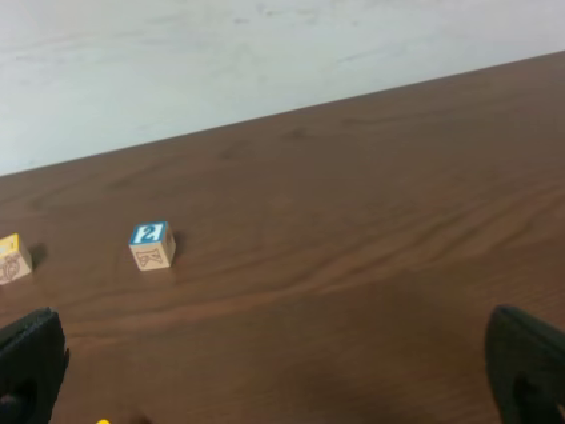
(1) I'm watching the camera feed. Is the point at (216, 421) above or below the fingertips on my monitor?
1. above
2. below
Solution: 2
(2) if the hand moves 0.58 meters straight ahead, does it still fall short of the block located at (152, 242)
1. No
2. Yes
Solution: 1
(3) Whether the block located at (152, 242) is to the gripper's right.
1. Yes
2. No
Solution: 2
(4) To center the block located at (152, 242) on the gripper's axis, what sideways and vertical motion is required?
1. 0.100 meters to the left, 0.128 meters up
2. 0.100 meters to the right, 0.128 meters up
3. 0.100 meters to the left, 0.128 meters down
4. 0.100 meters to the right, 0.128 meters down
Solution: 3
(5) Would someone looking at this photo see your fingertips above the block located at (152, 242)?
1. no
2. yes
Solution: 1
